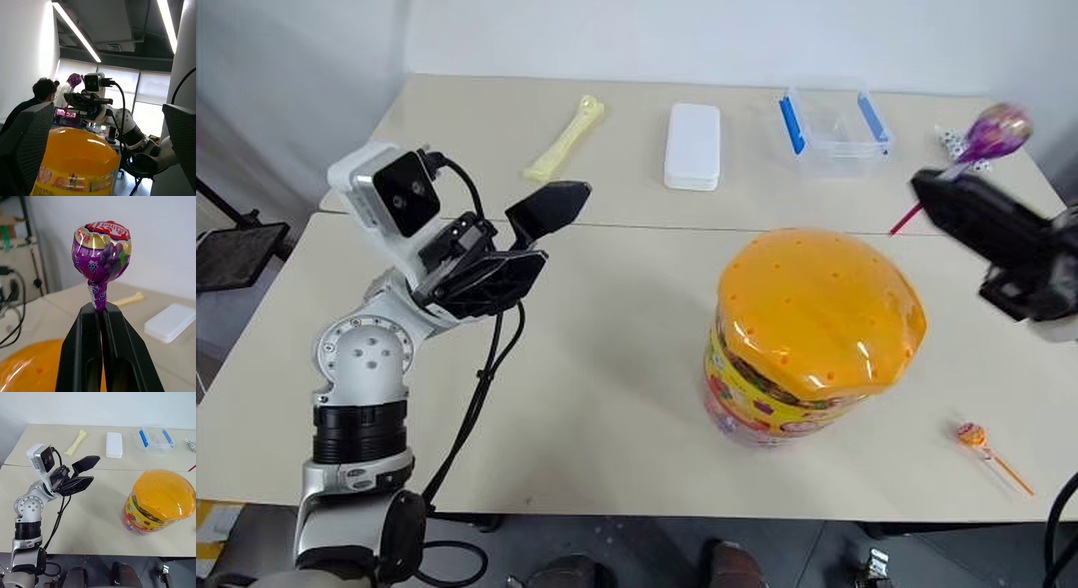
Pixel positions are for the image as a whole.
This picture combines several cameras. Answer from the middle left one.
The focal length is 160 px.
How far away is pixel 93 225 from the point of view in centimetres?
7.6

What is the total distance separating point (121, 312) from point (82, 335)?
0.078 ft

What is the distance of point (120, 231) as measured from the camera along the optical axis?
0.250 feet

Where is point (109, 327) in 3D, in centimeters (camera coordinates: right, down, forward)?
(0.5, 1.4, 7.0)

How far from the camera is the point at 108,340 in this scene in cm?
6.5

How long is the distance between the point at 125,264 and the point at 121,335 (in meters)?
0.032

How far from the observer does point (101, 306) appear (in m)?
0.081

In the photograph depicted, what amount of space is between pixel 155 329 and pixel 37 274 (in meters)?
0.891

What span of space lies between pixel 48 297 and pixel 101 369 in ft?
2.260

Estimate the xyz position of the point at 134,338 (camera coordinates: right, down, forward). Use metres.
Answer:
(0.015, 0.018, 0.067)

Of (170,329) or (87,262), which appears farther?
(170,329)

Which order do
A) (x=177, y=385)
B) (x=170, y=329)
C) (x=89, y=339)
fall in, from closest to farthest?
(x=89, y=339), (x=177, y=385), (x=170, y=329)

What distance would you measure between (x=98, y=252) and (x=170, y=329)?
1.297ft

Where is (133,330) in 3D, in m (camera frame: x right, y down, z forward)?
(0.015, 0.016, 0.070)

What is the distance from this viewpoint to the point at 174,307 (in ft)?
1.644

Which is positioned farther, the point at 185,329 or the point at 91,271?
the point at 185,329

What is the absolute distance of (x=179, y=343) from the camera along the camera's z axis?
386 millimetres

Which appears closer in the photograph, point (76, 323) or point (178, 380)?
point (76, 323)

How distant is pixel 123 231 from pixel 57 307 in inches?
22.09

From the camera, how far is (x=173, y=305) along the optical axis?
0.516 meters

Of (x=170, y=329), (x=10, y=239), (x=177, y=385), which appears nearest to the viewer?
(x=177, y=385)

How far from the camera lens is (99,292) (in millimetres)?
79

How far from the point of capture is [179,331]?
0.415m
